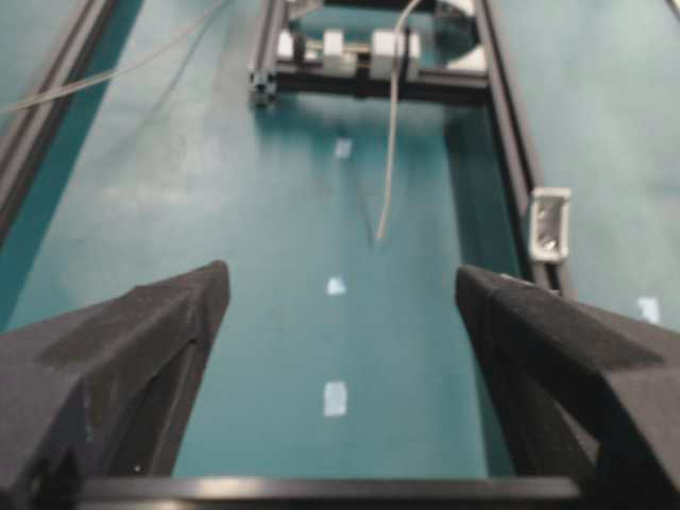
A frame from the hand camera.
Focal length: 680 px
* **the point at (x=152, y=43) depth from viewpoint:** 53.9 centimetres.
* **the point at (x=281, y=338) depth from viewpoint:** 35.5 centimetres.
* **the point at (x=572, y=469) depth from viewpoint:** 12.1 centimetres.
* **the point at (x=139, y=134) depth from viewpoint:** 46.2 centimetres.
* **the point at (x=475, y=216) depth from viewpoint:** 42.6 centimetres.
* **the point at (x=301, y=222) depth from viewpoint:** 41.4 centimetres.
